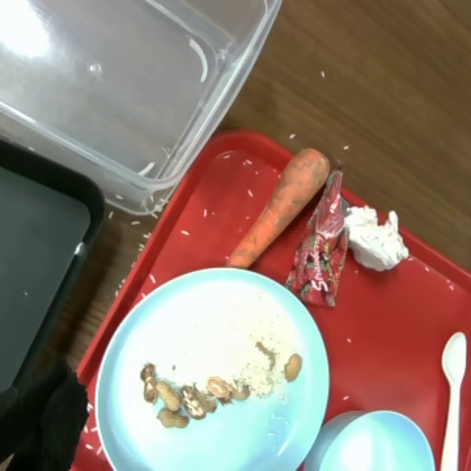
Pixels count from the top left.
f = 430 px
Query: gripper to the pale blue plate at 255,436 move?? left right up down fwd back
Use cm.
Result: 2.6 centimeters to the left; 22.9 centimeters down; 17.0 centimeters forward
